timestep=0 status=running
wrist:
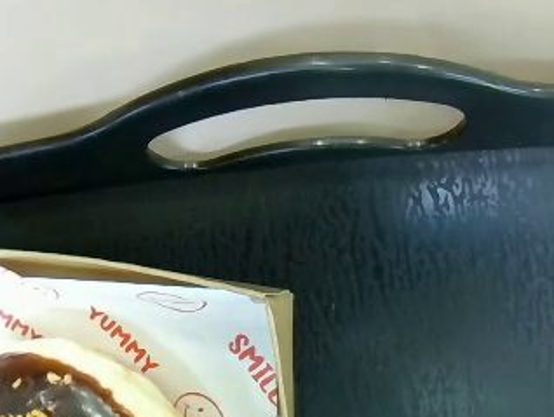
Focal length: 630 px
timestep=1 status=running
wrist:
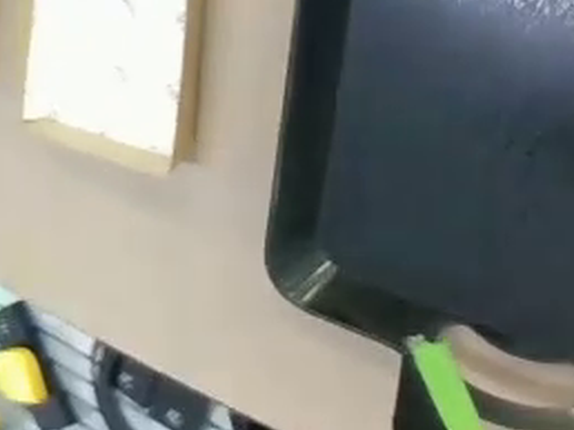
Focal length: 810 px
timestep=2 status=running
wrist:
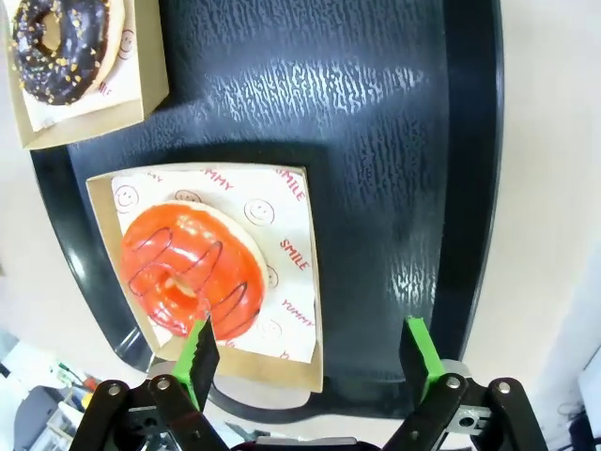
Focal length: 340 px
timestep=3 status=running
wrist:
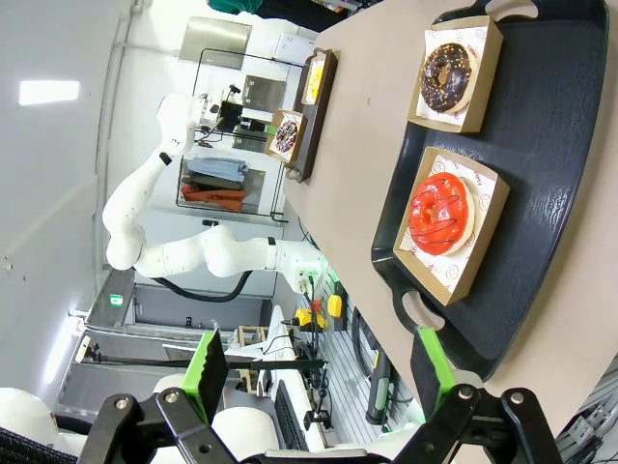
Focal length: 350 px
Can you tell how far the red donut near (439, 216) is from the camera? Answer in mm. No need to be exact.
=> Roughly 356 mm.
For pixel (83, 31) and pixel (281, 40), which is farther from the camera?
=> Pixel (281, 40).
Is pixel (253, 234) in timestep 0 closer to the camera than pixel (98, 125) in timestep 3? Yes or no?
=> Yes.
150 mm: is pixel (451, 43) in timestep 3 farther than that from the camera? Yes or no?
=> Yes.
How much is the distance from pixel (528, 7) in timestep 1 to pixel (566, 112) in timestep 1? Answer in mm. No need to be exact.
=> Roughly 51 mm.
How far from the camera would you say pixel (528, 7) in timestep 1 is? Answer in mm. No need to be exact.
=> Roughly 356 mm.
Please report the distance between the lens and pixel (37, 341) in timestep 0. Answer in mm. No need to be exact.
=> Roughly 149 mm.
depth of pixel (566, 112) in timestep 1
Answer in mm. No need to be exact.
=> Roughly 361 mm.
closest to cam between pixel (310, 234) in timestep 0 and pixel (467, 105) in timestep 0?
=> Pixel (467, 105) in timestep 0.
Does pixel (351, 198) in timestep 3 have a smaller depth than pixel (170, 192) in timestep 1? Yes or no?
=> No.
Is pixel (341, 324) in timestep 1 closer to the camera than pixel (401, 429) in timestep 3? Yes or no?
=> Yes.
